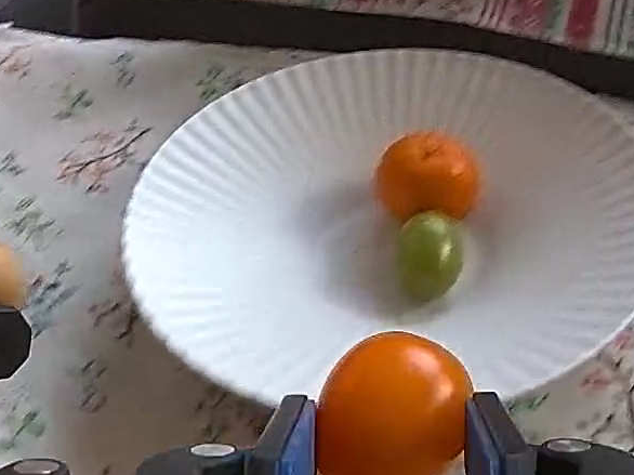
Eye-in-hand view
Scanning this photo from bottom to top, which of the orange fruit seen at x=427, y=172 or the orange tomato seen at x=392, y=407 do you reach last?
[A] the orange fruit
[B] the orange tomato
[A]
If a point cloud filter discards everything nearer than a cutoff distance, which of the green fruit seen at x=427, y=250 or the orange tomato seen at x=392, y=407 could survive while the other is cut?
[A] the green fruit
[B] the orange tomato
[A]
If this image loads line by line from the top down, which of the orange fruit seen at x=427, y=172 or the orange tomato seen at x=392, y=407 appears on screen first?
[A] the orange fruit
[B] the orange tomato
[A]
